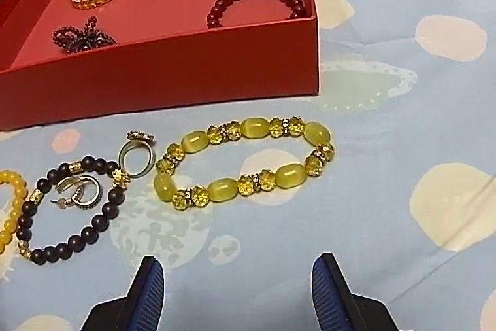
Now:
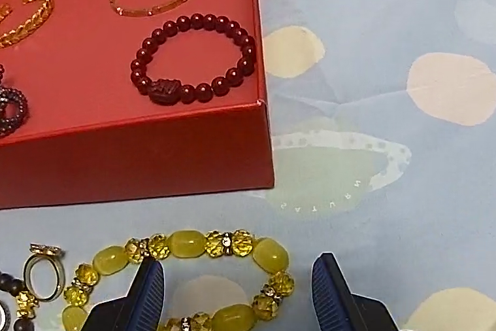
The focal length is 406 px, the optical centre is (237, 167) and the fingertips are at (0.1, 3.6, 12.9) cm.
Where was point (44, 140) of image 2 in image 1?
[140, 46]
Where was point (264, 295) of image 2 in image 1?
[313, 156]
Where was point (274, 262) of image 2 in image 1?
[320, 137]
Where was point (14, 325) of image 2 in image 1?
[107, 195]
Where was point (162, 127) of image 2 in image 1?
[236, 39]
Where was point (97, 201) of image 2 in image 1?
[181, 105]
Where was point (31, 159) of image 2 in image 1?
[127, 69]
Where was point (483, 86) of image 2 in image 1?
[474, 38]
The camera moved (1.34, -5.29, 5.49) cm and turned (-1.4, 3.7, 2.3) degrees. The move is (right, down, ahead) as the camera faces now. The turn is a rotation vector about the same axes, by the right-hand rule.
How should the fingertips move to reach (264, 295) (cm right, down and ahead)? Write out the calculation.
Same point in image 1: (313, 156)
Lens distortion: small
With the camera's turn undone = (313, 156) rotated by (1.4, -3.7, -2.3) degrees = (286, 144)
Shift in y = 144 - 295 = -151 px
Pixels from centre = 144 - 167 = -23 px
Depth = (focal length * move down - pixels from centre * move ahead) / shift = (406 * (-5.29) - (-23) * 5.49) / (-151) = (-2147.74 - (-126.27)) / (-151) = -2021.47 / (-151) = 13.4 cm
Right of the camera: about 0.9 cm
Down from the camera: about 4.4 cm
From the fingertips = (right, down, depth) - fingertips = (0.9, 4.4, 13.4) - (0.1, 3.6, 12.9) = (0.8, 0.8, 0.5) cm
If I closed now, would that point be between the fingertips? yes
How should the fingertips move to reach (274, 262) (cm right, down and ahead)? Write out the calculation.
Same point in image 1: (320, 137)
Lens distortion: small
With the camera's turn undone = (320, 137) rotated by (1.4, -3.7, -2.3) degrees = (292, 125)
Shift in y = 125 - 262 = -137 px
Pixels from centre = 125 - 167 = -42 px
Depth = (focal length * move down - pixels from centre * move ahead) / shift = (406 * (-5.29) - (-42) * 5.49) / (-137) = (-2147.74 - (-230.58)) / (-137) = -1917.16 / (-137) = 14.0 cm
Right of the camera = (x - centre x) * depth / focal length = (274 - 237) * 14.0 / 406 = 1.3 cm
Down from the camera = (y - centre y) * depth / focal length = (262 - 167) * 14.0 / 406 = 3.3 cm
From the fingertips = (right, down, depth) - fingertips = (1.3, 3.3, 14.0) - (0.1, 3.6, 12.9) = (1.2, -0.3, 1.1) cm
If I closed now, would that point be between the fingertips? maybe
